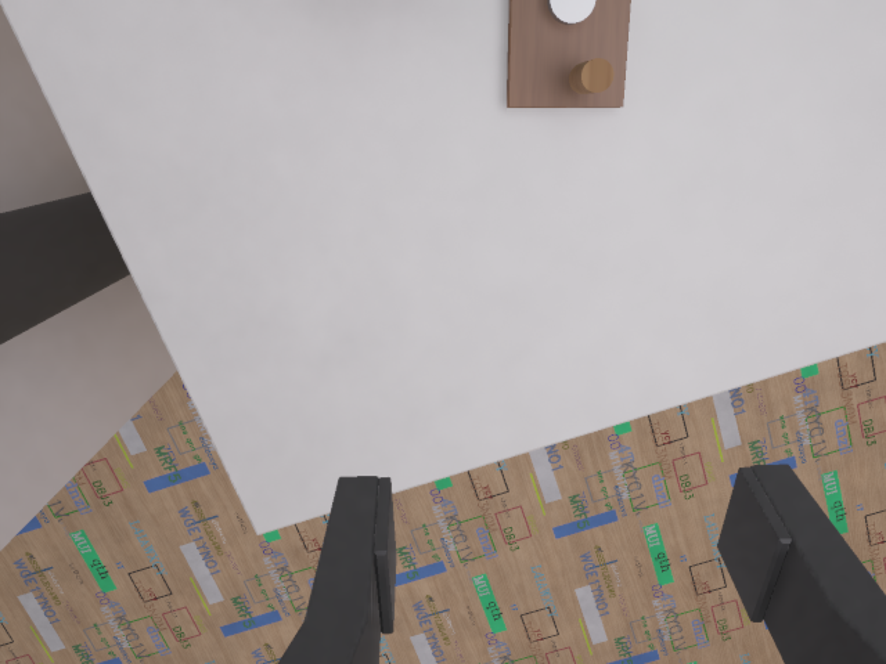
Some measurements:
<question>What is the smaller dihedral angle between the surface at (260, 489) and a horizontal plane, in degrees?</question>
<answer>0</answer>
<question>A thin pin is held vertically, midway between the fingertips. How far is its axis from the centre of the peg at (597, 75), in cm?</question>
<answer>10</answer>
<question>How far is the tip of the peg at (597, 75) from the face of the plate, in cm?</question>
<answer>3</answer>
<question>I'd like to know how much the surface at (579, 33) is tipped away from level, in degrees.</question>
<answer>0</answer>
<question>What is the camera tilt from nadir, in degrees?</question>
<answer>17</answer>
